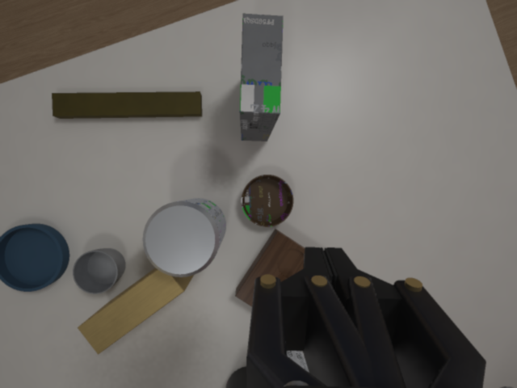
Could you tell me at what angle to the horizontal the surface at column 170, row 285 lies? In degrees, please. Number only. 0
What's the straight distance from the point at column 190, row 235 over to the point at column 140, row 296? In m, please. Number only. 0.10
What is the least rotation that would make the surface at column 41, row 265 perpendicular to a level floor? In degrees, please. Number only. 90
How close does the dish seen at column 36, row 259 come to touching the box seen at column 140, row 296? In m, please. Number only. 0.07
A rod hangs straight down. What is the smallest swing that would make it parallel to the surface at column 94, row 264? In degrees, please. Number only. 90
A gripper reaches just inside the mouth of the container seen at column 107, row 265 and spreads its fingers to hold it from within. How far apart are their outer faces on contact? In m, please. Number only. 0.05
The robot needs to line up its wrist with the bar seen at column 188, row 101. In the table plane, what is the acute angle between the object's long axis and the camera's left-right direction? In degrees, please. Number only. 2
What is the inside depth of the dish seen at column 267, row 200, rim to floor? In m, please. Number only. 0.02
